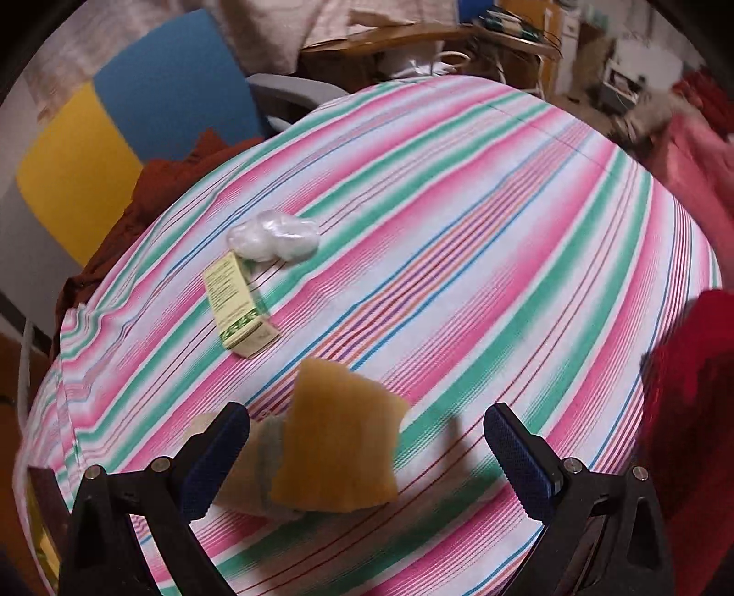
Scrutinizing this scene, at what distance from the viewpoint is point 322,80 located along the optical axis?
0.606 metres

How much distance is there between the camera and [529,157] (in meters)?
0.219

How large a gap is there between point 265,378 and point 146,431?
0.440 ft

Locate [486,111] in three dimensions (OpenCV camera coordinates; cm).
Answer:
(15.5, -27.0, 26.3)

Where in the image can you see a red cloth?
(688, 404)

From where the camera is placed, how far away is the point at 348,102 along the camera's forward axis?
301 mm

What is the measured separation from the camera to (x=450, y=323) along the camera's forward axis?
0.167m

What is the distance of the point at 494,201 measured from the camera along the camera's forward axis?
201 mm

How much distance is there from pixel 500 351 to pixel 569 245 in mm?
112

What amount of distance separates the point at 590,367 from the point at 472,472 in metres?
0.101

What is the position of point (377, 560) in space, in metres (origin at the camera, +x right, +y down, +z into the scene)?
(0.007, 0.136, 0.116)

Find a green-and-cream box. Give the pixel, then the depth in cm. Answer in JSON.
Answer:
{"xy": [236, 307], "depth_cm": 16.7}

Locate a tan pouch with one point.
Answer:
(340, 440)

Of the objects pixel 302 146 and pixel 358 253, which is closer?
pixel 358 253

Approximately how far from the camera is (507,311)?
0.536ft

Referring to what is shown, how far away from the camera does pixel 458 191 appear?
0.689 feet

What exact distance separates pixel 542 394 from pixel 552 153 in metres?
0.261

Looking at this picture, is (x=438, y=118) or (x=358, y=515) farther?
(x=438, y=118)

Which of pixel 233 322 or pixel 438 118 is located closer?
pixel 233 322

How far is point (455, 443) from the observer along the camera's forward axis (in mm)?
139

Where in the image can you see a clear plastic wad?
(275, 239)
